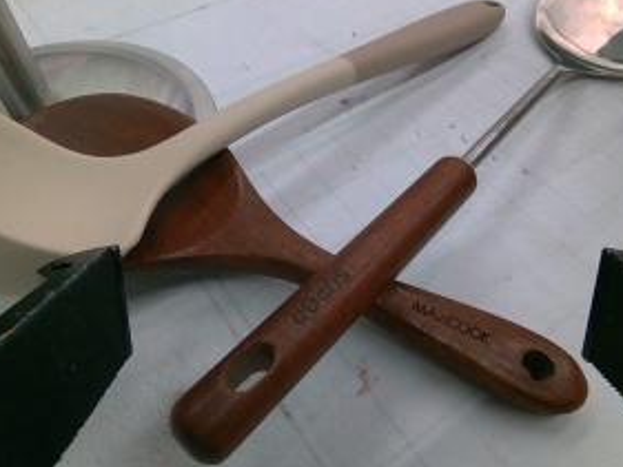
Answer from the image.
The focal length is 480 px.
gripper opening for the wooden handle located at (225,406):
0.017 m
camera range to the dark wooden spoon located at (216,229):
0.163 m
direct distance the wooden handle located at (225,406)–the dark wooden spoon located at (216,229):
0.063 m
